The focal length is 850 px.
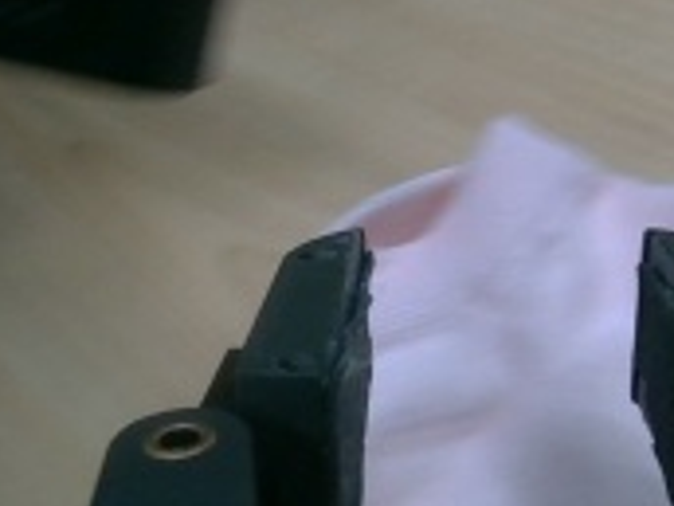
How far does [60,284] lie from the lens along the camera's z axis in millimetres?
191

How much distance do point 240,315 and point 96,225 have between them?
0.152ft

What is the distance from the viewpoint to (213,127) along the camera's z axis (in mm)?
209

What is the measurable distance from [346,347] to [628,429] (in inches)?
2.47

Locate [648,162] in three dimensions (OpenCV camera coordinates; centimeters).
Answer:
(6.5, -1.9, 17.2)

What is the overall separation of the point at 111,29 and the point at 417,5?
0.410ft

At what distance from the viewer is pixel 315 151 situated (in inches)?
7.75

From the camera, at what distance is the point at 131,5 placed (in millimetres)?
110

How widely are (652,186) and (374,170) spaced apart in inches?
2.36

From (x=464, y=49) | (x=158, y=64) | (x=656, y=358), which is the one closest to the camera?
(x=656, y=358)

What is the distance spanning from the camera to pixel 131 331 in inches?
7.05

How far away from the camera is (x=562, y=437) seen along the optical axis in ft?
0.43

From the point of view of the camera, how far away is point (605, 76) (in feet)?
0.62

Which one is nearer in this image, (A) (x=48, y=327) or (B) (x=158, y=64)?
(B) (x=158, y=64)

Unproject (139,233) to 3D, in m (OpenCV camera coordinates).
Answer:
(-0.043, -0.004, 0.194)

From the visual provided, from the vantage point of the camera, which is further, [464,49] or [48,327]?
[464,49]

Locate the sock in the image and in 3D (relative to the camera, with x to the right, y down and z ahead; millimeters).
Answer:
[511, 453], at (29, 32, 136)

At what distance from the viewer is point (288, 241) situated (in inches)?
7.21
